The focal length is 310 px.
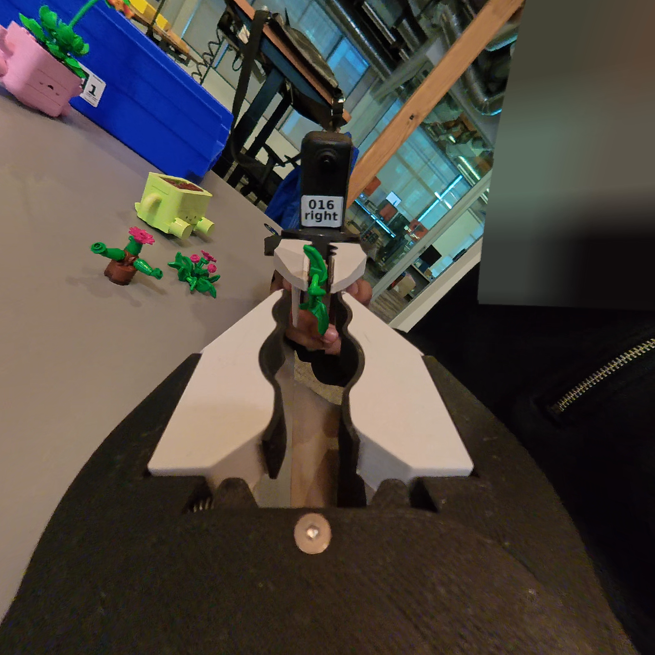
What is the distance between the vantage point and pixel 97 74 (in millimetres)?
328

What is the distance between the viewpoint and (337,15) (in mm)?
4792

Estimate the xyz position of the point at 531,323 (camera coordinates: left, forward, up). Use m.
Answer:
(-0.159, 0.248, 0.004)

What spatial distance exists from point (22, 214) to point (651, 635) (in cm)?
38.2

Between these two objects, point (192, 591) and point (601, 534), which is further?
point (601, 534)

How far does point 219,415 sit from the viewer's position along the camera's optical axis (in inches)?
2.92

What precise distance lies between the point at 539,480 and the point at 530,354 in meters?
0.204

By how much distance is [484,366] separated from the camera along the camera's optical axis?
0.258 metres

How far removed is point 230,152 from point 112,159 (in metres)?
1.420

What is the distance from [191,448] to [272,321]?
0.051m

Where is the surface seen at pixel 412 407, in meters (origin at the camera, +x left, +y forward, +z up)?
(-0.021, 0.078, -0.020)

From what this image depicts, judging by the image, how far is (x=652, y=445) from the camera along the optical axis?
164mm

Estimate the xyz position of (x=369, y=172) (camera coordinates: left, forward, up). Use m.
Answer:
(-0.351, 2.653, 1.336)

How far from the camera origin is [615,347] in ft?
0.665

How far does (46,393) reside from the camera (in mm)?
126

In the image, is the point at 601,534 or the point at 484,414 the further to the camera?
the point at 601,534

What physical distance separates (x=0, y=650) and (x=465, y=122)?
248.70 inches

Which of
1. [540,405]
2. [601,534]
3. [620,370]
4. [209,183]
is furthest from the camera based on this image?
[209,183]

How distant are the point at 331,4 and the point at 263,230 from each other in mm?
6362

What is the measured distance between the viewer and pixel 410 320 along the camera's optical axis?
3099 mm

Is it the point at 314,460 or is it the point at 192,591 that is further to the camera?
the point at 314,460

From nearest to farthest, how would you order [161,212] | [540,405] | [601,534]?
[601,534] → [540,405] → [161,212]

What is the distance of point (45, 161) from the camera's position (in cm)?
23.7
